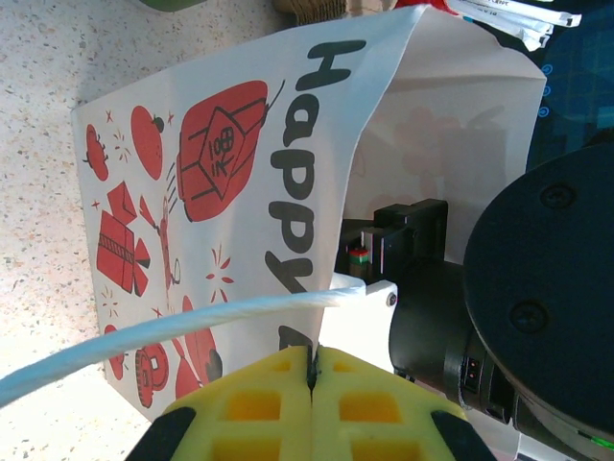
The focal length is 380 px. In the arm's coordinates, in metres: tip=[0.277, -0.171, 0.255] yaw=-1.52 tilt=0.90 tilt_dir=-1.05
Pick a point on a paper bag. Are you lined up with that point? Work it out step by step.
Paper bag: pixel (263, 119)
Going straight down, the gripper lands at: (52, 253)
Offset right in the image ≈ 0.010 m
Offset up in the image ≈ 0.066 m
Image right, in the arm's axes = (cos(yaw), sin(yaw)) = (cos(-1.52), sin(-1.52)) = (0.051, -0.999)
Image up, in the arm's axes = (-sin(yaw), cos(yaw)) = (0.999, 0.051)
Move = offset right × image right + offset up × image up = 0.010 × (0.051, -0.999) + 0.066 × (0.999, 0.051) = (0.066, -0.007) m
Target = tip + move = (0.277, -0.171) + (0.066, -0.007) = (0.343, -0.178) m
Length of the move = √(0.066² + (-0.007)²) = 0.066 m
Lined up (within 0.02 m)? 0.066 ≥ 0.02, so no
